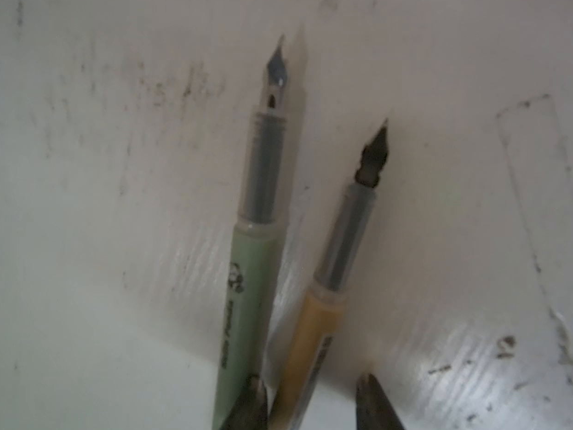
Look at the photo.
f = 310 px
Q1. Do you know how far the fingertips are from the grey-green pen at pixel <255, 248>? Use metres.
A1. approx. 0.05 m

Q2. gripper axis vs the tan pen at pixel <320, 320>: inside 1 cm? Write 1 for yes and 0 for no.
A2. 0

